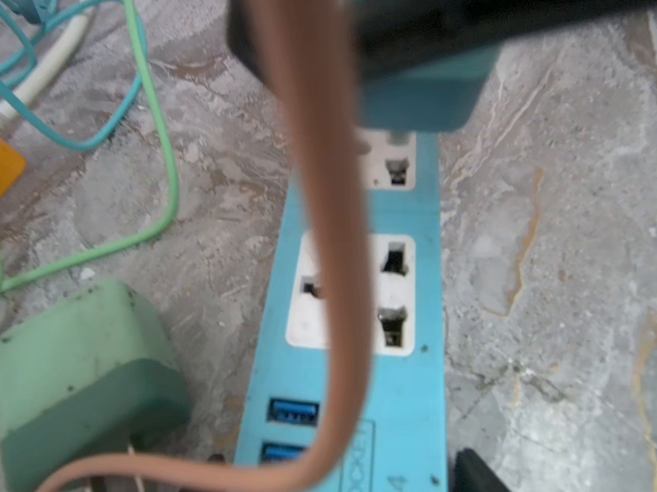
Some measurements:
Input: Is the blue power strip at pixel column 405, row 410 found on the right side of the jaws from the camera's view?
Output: Yes
